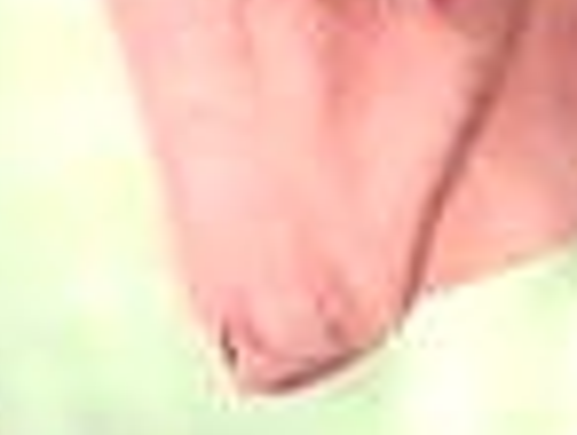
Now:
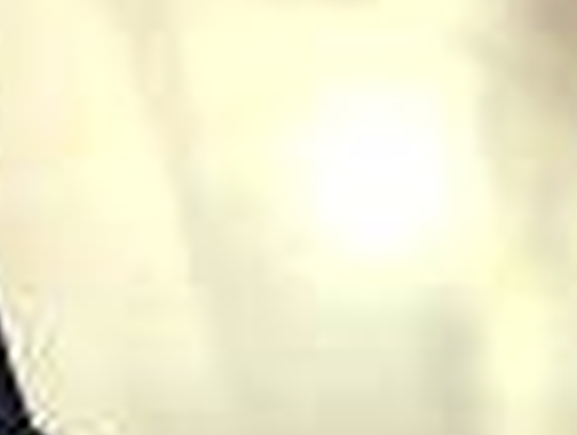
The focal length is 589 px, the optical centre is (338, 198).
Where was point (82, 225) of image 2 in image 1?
[28, 417]
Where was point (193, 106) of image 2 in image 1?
[80, 339]
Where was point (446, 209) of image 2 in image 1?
[280, 431]
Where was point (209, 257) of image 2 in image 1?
out of view
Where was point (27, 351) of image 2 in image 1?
out of view
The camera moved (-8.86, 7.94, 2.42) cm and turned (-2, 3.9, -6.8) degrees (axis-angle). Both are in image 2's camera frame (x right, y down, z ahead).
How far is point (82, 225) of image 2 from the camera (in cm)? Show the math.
Same point in image 1: (28, 417)
Lens distortion: too large to triangulate
Depth ≈ 27.0 cm
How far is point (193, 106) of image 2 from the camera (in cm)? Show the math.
Same point in image 1: (80, 339)
Lens distortion: too large to triangulate
Depth ≈ 23.2 cm
